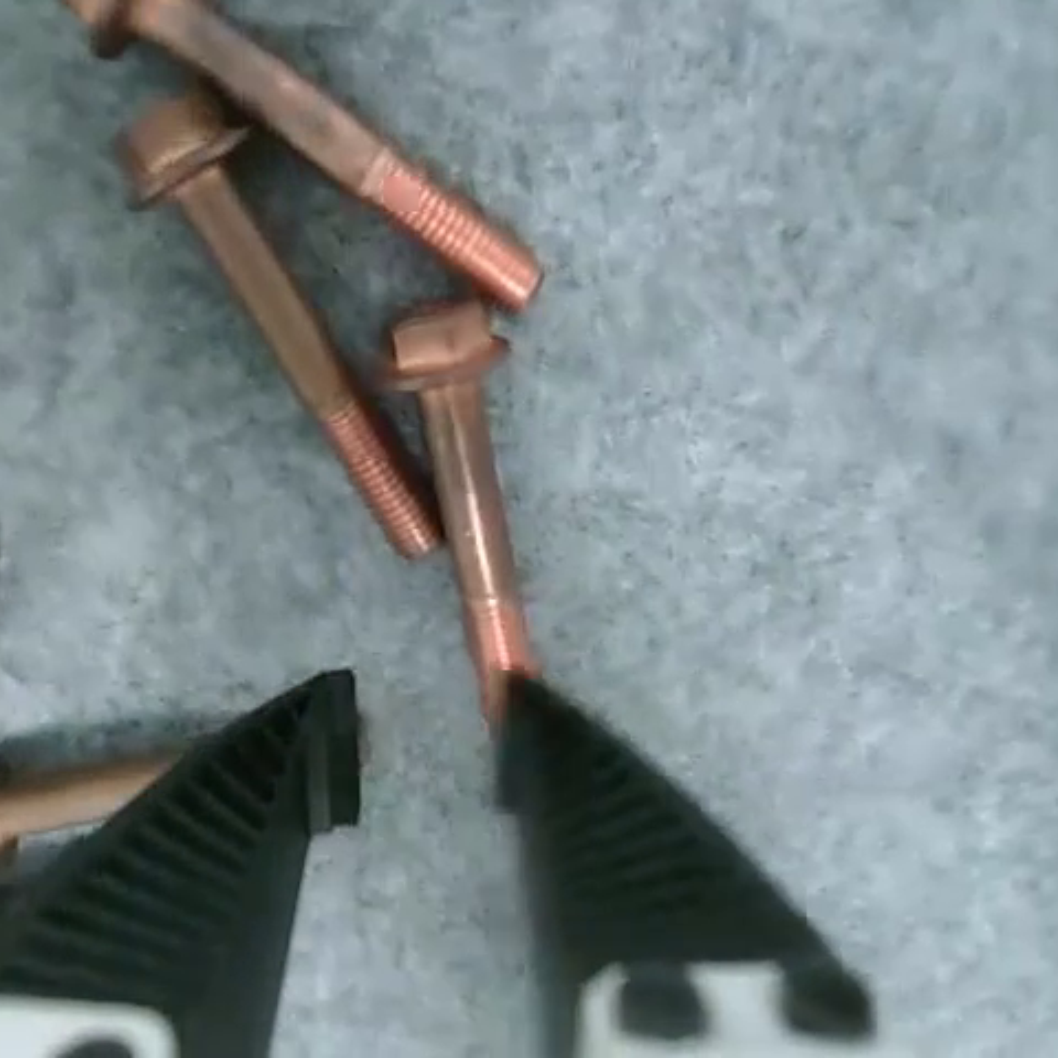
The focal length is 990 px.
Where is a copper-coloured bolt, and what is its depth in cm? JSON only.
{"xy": [177, 144], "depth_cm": 13.4}
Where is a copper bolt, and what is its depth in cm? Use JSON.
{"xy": [303, 115], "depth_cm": 13.5}
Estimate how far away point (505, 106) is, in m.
0.144
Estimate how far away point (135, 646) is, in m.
0.172
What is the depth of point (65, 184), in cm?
14.8
